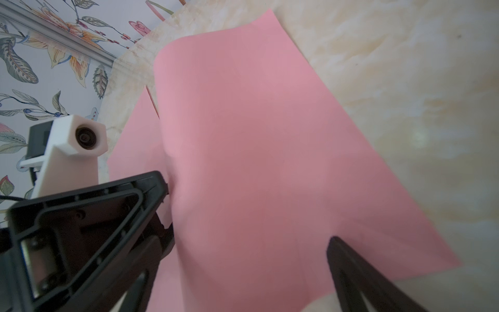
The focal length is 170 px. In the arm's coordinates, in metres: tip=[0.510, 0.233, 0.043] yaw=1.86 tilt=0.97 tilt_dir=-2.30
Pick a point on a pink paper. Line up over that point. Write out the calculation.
Pink paper: at (281, 179)
Where the gripper would land: (265, 243)
Offset right in the picture: about 0.013 m
Offset up in the picture: about 0.037 m
Picture right, in the arm's axes = (cos(yaw), sin(yaw)) = (cos(1.86), sin(1.86)) = (-0.285, 0.958)
Picture up, in the arm's axes = (-sin(yaw), cos(yaw)) = (-0.958, -0.285)
Move = offset right * picture right + offset up * picture up = 0.013 * (-0.285, 0.958) + 0.037 * (-0.958, -0.285) = (-0.039, 0.002) m
New position = tip + move = (0.510, 0.233) + (-0.039, 0.002) = (0.471, 0.235) m
Distance to move = sqrt((-0.039)^2 + 0.002^2) = 0.039 m
Already lined up (within 0.02 m)? 0.039 >= 0.02, so no
